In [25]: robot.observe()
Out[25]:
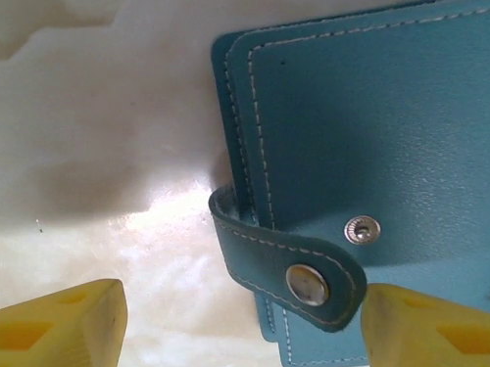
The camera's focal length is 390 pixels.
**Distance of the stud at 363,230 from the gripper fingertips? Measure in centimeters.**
3.5 cm

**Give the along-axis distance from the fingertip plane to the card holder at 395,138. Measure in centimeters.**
1.4 cm

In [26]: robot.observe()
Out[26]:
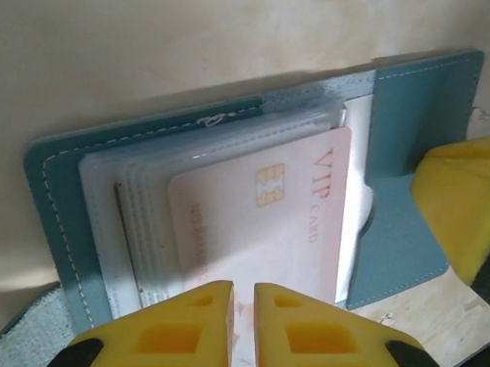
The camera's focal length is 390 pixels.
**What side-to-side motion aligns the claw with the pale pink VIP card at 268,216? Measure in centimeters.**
right 0.6 cm

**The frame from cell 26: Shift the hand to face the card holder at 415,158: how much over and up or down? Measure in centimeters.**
right 6.6 cm / up 0.8 cm

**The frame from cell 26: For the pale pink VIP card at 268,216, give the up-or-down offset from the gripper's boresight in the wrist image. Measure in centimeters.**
up 1.0 cm

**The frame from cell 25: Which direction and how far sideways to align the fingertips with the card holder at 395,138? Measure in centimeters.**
right 3.5 cm

